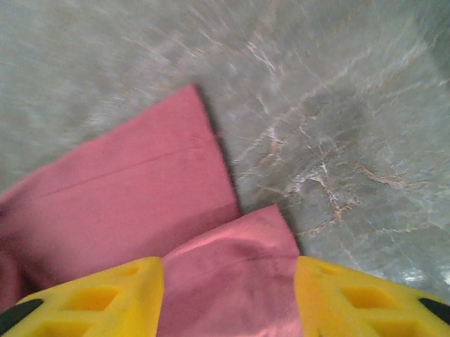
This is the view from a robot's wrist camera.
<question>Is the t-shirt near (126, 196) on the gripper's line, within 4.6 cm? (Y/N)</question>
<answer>N.</answer>
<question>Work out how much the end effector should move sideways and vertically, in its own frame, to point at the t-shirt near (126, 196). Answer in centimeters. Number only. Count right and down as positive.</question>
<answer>-6.9, 2.7</answer>
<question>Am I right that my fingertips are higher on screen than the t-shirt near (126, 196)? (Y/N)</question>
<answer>N.</answer>
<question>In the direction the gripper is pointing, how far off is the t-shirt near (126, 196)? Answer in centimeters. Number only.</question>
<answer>8.9</answer>
